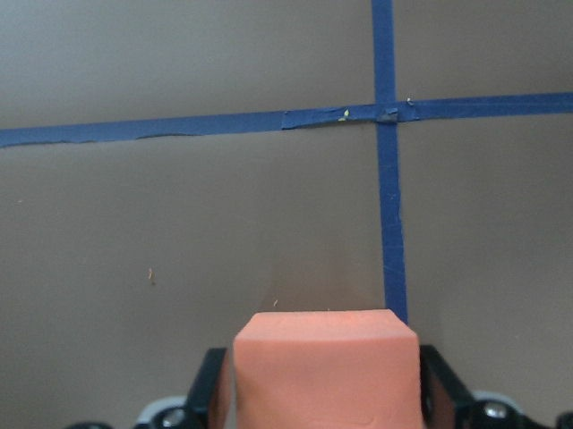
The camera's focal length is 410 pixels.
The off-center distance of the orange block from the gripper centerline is 3 millimetres to the left.
